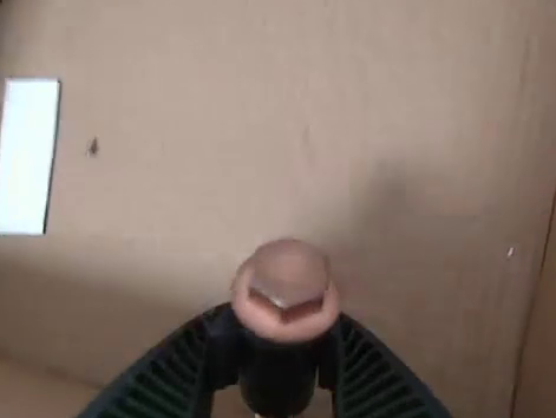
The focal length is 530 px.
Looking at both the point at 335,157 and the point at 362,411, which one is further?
the point at 335,157

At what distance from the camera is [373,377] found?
102mm

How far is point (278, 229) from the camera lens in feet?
0.536

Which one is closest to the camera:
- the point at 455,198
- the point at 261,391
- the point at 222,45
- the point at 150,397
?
the point at 150,397

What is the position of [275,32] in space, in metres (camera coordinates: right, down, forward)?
(-0.001, -0.057, 0.177)

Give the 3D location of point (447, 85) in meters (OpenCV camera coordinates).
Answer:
(0.053, -0.038, 0.166)

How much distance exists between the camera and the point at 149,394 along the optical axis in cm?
9.2

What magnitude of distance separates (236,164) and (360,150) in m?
0.039

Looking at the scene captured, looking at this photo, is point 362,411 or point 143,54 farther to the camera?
point 143,54

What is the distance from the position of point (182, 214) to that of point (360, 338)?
0.077 meters

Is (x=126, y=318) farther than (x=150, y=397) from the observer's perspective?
Yes

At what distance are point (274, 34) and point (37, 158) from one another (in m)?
0.087

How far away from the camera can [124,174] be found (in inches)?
6.83

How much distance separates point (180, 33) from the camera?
182 millimetres

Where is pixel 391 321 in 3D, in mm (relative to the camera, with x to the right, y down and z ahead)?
(33, 33, 153)

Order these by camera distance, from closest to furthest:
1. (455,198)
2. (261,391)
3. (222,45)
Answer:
(261,391), (455,198), (222,45)

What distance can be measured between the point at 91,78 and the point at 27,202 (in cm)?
4.6

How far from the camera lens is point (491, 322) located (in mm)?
149

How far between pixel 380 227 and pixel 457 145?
35mm

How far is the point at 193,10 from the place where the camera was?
0.600ft

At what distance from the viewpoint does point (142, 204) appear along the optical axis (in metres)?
0.171

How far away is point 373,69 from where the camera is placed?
170 mm
